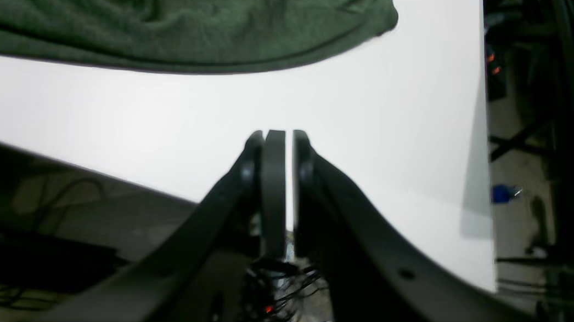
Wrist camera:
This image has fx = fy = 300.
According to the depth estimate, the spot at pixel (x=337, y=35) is 27.1 centimetres from the camera.
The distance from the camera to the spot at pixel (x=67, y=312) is 4.8 centimetres.
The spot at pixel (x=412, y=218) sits 29.6 centimetres from the camera.
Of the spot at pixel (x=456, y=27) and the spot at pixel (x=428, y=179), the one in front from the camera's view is the spot at pixel (x=428, y=179).
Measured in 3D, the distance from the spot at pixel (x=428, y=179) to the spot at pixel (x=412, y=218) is 5.4 centimetres.
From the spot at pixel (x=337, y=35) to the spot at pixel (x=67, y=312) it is 27.4 centimetres.
